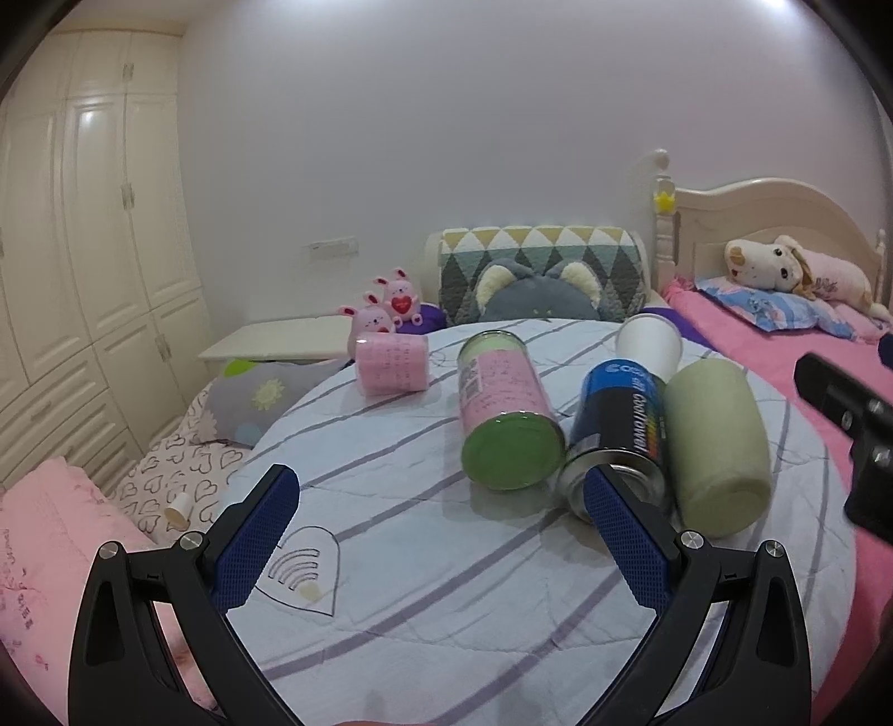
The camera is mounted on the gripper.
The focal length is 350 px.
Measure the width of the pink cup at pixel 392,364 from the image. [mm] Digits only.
69

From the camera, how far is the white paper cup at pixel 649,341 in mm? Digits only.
263

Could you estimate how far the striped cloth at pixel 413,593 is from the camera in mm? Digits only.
154

